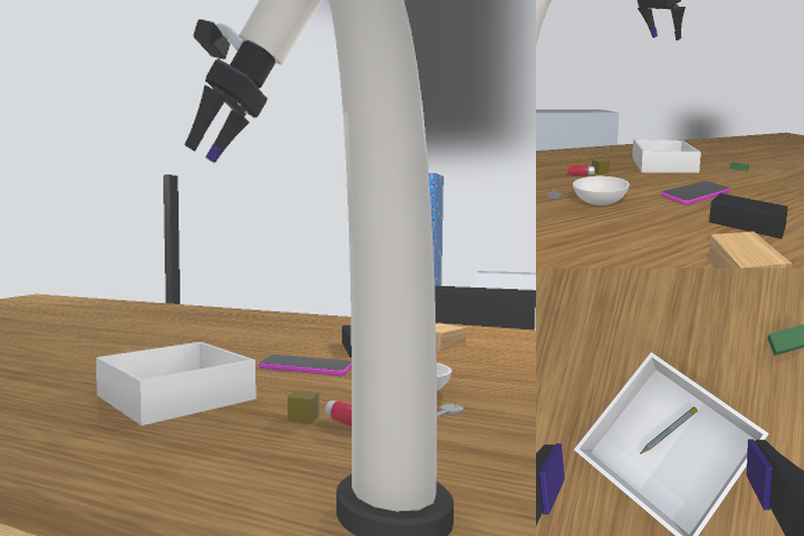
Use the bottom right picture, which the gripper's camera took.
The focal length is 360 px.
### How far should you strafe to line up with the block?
6.8 in to the right

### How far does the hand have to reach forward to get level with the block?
about 13.0 in

